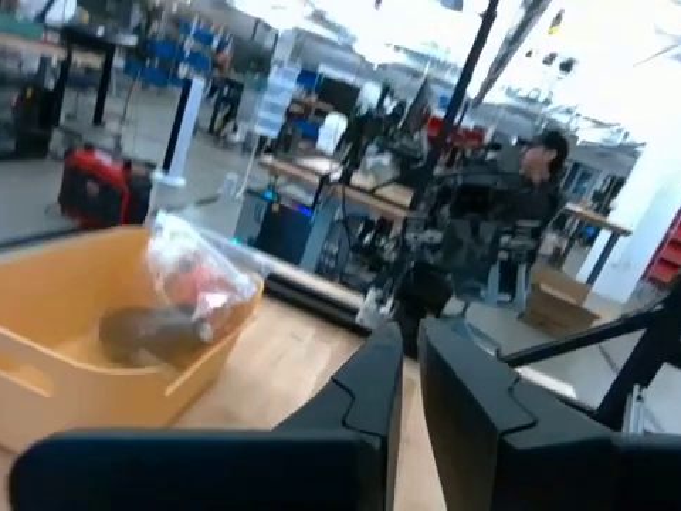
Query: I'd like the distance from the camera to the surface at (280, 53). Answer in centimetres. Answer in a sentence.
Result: Its depth is about 450 cm.
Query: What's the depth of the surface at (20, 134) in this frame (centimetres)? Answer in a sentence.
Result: The surface at (20, 134) sits about 340 cm away.
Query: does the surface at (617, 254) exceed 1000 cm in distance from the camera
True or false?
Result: False.
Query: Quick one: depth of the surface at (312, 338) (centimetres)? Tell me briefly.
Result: 72 cm or so.
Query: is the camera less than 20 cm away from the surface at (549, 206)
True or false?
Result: False.
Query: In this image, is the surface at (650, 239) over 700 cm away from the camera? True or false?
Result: False.
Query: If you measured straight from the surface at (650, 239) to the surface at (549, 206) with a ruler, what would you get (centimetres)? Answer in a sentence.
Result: My estimate is 419 cm.
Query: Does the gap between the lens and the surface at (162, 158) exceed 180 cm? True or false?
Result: True.
